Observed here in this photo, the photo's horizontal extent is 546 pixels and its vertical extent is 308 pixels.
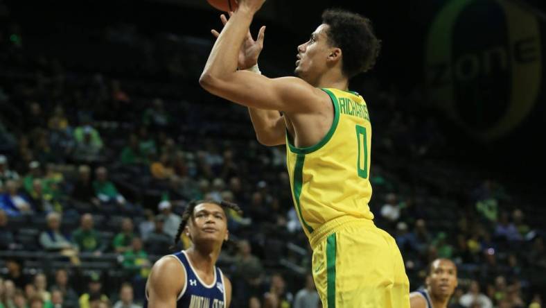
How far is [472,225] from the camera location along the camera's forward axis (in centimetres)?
2962

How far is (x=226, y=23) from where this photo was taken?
6.47m

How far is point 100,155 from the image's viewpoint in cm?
2479

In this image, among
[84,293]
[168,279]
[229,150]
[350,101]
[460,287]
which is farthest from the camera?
[229,150]

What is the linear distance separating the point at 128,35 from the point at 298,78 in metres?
29.4

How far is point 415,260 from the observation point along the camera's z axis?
23836 mm

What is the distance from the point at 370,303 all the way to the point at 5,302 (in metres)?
9.67

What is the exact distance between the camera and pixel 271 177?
27313 mm

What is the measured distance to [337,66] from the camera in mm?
6733

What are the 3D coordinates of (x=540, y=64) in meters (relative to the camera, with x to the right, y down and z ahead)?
(6.30, -2.10, 36.05)

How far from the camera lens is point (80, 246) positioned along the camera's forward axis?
19250 millimetres

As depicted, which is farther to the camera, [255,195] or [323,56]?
[255,195]

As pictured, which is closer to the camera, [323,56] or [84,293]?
[323,56]

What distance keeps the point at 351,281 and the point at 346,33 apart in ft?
3.81

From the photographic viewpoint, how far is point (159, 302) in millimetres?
9041

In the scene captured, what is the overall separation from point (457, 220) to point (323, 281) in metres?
24.5

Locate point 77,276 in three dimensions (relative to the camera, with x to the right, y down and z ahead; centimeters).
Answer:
(-222, 139, 1737)

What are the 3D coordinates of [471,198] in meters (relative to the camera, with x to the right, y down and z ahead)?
(4.34, 0.96, 33.48)

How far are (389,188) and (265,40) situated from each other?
10856 millimetres

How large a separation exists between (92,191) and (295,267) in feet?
10.5

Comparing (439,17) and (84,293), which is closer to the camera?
(84,293)

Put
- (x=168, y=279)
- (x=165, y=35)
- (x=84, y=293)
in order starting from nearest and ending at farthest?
1. (x=168, y=279)
2. (x=84, y=293)
3. (x=165, y=35)

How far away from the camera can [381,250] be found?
6.30 meters
